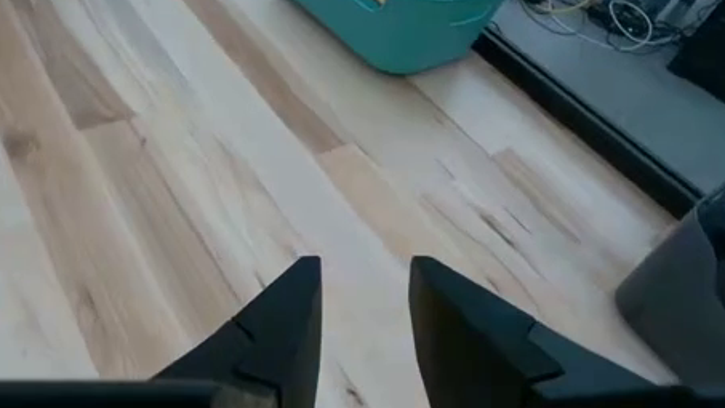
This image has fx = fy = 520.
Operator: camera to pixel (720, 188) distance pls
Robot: ~35.7cm
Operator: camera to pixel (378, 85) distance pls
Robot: ~43.4cm
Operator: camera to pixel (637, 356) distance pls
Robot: ~32.4cm
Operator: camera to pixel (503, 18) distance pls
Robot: ~244.7cm
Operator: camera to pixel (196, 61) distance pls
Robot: ~39.7cm
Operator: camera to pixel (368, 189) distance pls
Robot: ~35.7cm
